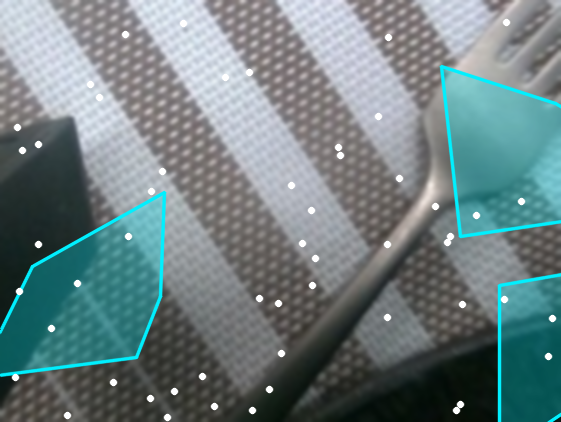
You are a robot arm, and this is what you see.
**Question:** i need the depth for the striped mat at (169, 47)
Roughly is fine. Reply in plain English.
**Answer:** It's about 0.10 m away.

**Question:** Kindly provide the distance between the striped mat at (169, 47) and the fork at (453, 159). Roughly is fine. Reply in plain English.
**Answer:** ~0.06 m

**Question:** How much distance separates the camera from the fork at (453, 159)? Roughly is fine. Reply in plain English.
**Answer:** 0.10 m, roughly.

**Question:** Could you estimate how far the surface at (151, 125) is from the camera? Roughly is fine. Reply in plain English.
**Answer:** Maybe 0.10 m.

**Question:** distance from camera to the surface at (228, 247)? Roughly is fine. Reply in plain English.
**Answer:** Around 0.10 m.

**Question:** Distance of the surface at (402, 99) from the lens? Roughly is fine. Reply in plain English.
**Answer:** About 0.11 m from the camera.

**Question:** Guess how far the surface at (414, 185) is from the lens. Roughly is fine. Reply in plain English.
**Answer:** 0.11 m.

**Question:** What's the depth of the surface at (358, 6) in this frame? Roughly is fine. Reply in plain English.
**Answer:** Around 0.10 m.

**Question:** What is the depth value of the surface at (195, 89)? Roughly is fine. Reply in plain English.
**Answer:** Roughly 0.10 m.

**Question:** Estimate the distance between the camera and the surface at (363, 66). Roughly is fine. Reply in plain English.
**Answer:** Maybe 0.10 m.

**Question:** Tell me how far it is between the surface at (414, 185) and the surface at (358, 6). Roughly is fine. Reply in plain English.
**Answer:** Around 0.04 m.

